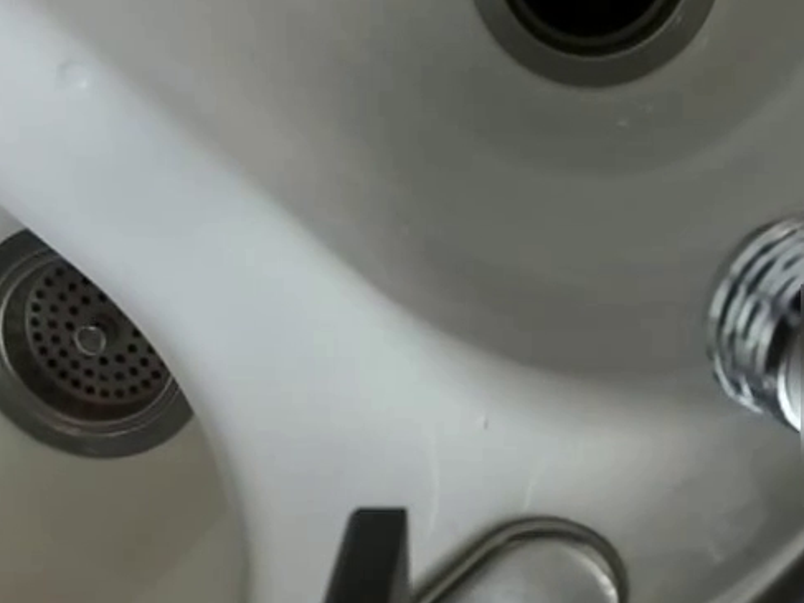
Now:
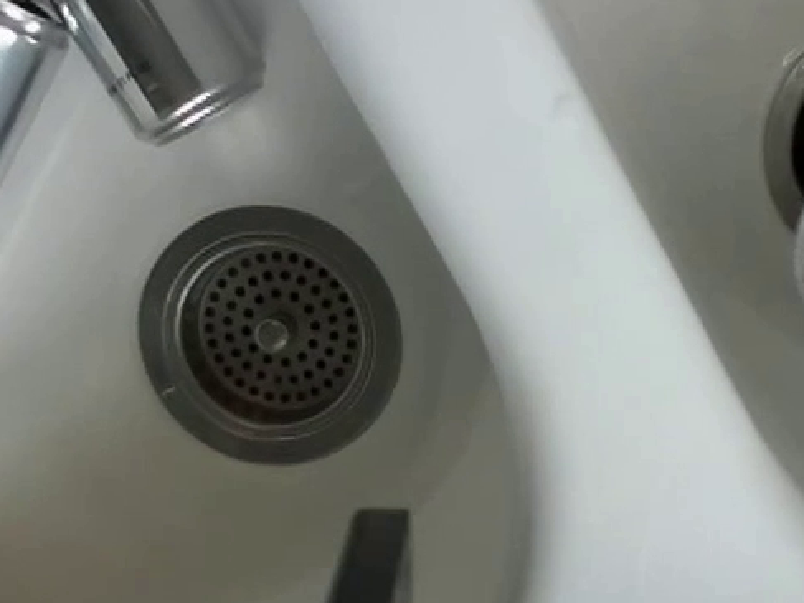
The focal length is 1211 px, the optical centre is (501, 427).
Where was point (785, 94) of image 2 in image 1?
out of view
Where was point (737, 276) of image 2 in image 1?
[500, 132]
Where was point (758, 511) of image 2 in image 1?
[408, 369]
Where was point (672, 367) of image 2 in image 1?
[277, 269]
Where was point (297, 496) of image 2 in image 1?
[166, 474]
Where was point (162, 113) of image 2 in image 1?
out of view
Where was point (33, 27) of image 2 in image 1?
out of view
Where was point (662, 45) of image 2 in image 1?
out of view
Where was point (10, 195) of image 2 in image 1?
out of view
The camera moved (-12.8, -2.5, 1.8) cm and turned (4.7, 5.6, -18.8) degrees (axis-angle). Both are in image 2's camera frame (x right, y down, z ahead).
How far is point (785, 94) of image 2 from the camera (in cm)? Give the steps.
In image 1: out of view, so can't triangulate
Estimated depth: about 54.6 cm
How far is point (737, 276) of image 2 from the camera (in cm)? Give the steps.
In image 1: (500, 132)
Lens distortion: small
Corrected for the turn = (500, 132) rotated by (-4.7, -5.6, 18.8) degrees = (462, 229)
Parallax in x = 462 - 737 = -275 px
Pixels from centre = 462 - 501 = -39 px
Depth = (focal length * move right - pixels from centre * move ahead) / parallax = (1211 * (-12.8) - (-39) * 1.8) / (-275) = (-15500.8 - (-70.2)) / (-275) = -15430.6 / (-275) = 56.1 cm
